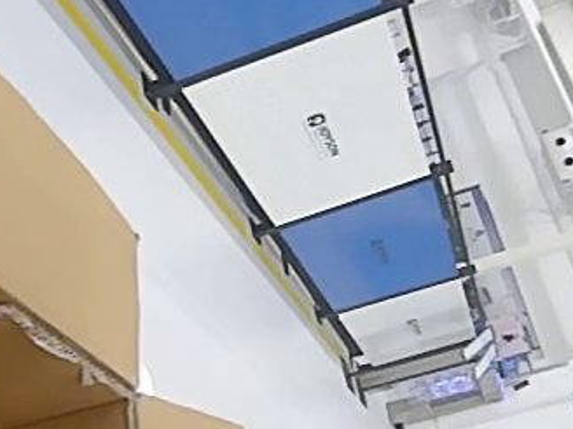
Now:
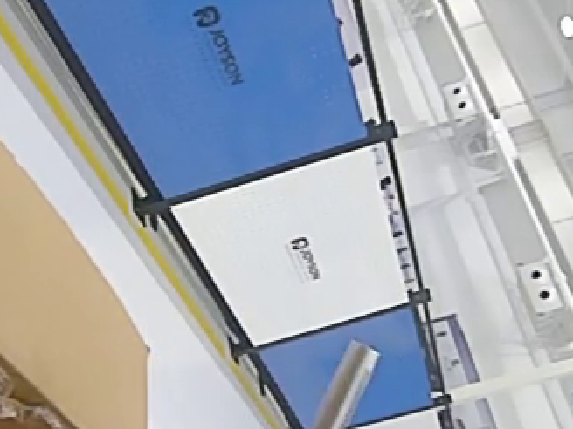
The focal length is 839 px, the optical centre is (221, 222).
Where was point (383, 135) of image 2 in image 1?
[399, 1]
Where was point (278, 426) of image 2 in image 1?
[304, 303]
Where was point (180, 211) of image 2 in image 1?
[193, 93]
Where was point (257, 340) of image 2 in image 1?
[278, 220]
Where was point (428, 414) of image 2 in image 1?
[453, 284]
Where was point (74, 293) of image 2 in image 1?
[41, 179]
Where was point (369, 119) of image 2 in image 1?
out of view
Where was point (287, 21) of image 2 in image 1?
out of view
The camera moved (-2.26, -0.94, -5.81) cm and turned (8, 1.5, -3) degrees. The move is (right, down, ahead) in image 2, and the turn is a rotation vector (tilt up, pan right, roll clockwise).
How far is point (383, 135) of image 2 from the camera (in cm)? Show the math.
In image 1: (399, 1)
Lens distortion: small
Without the rotation = (399, 1) rotated by (-8, -1.5, 3) degrees = (380, 132)
Disparity in x = 380 - 383 = -3 px, too small to triangulate
Depth ≈ 344.6 cm
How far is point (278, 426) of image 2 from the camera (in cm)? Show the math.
In image 1: (304, 303)
Lens distortion: small
Without the rotation = (304, 303) rotated by (-8, -1.5, 3) degrees = (276, 427)
Disparity in x = 276 - 278 = -2 px, too small to triangulate
Depth ≈ 524.7 cm
